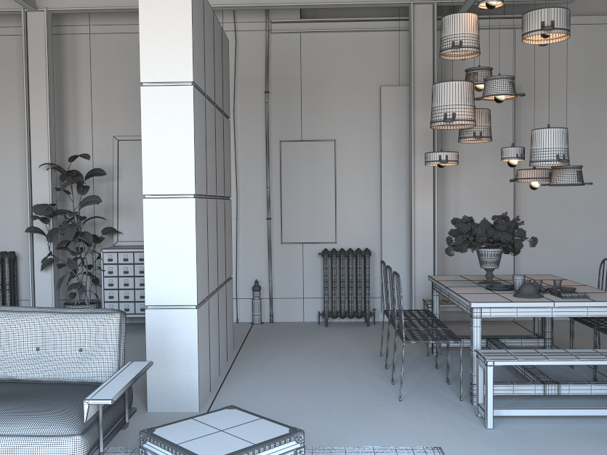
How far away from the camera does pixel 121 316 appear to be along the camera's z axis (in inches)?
150

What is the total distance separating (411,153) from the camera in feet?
25.0

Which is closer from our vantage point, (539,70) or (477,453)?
(477,453)

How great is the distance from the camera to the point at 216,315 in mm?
5681

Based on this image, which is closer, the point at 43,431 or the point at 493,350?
the point at 43,431

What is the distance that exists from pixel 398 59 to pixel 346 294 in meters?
3.09

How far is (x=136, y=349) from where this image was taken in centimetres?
688

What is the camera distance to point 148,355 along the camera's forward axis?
4768 millimetres

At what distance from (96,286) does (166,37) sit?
183 inches

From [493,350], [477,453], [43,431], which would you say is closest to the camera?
[43,431]

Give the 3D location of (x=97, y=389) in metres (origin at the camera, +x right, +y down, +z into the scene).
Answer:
(-1.07, 0.84, 3.33)

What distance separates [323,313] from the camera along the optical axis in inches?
320

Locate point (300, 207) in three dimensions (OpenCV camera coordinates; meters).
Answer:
(-0.04, -0.25, 8.32)

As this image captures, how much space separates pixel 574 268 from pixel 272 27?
4955 mm

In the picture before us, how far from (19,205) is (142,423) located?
493cm

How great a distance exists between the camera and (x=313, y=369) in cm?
596

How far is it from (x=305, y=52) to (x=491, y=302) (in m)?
4.65

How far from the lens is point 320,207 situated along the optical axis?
831 centimetres

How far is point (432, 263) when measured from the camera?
770cm

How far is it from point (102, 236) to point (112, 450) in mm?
4757

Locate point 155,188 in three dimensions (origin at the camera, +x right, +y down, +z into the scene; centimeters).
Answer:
(-108, -29, 472)

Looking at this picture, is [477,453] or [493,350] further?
[493,350]

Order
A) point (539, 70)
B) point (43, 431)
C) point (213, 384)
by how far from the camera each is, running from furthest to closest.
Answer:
point (539, 70), point (213, 384), point (43, 431)
